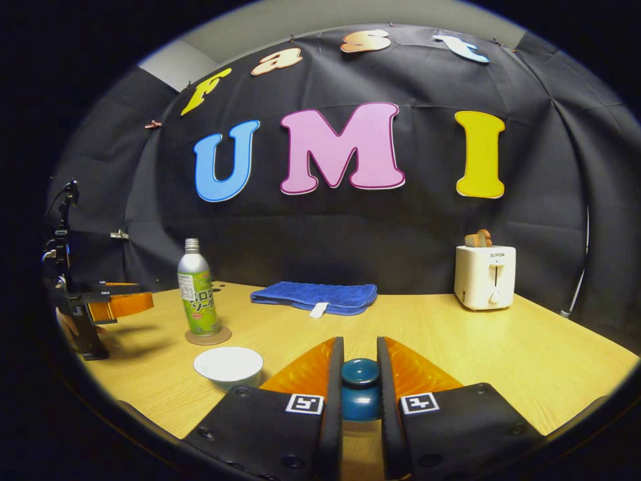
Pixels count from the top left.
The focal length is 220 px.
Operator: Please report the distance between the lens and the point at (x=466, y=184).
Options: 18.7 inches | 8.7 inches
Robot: 18.7 inches
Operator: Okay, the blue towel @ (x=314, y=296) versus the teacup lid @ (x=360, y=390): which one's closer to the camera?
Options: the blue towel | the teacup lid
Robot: the teacup lid
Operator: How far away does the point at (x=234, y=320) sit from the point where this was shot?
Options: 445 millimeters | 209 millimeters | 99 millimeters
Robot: 445 millimeters
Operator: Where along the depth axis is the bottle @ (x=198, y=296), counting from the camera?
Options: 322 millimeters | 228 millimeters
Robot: 322 millimeters
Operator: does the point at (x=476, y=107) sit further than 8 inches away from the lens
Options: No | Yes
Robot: Yes
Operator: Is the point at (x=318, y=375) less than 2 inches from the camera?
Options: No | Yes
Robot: No
